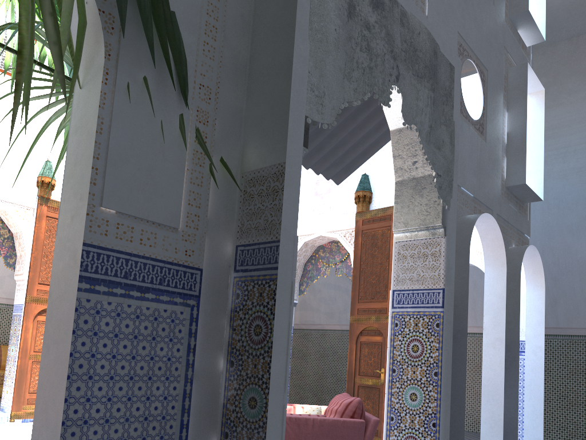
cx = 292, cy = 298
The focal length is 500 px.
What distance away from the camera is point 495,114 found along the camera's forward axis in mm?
3738

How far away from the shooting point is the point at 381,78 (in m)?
1.94

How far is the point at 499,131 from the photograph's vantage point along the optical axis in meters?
3.79

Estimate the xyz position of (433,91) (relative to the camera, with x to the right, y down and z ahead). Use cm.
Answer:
(63, -94, 226)

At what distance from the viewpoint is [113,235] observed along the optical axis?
138 cm

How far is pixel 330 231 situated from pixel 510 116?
7.70 ft

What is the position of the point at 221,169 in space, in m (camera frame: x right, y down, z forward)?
(-0.24, -0.44, 1.71)

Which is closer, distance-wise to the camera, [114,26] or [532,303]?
[114,26]

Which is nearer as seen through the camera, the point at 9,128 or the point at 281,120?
the point at 281,120

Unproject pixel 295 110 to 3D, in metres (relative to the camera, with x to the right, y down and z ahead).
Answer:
(0.01, -0.58, 1.54)

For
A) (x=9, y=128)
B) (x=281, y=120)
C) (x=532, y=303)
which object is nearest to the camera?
(x=281, y=120)

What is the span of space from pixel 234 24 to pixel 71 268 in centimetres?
111

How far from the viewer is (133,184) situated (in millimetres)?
1425

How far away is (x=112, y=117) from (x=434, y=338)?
1.66 meters

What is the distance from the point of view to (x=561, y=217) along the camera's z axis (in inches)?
249

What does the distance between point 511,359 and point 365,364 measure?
1764mm

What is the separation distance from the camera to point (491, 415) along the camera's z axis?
11.0 feet

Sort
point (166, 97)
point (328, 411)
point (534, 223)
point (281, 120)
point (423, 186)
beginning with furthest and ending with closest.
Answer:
point (534, 223)
point (328, 411)
point (423, 186)
point (281, 120)
point (166, 97)

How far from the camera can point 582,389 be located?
5.93m

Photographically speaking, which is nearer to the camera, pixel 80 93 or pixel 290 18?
pixel 80 93

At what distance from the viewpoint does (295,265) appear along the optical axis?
1.52 metres

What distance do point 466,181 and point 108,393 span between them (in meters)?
2.73

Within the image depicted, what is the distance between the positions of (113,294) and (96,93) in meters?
0.51
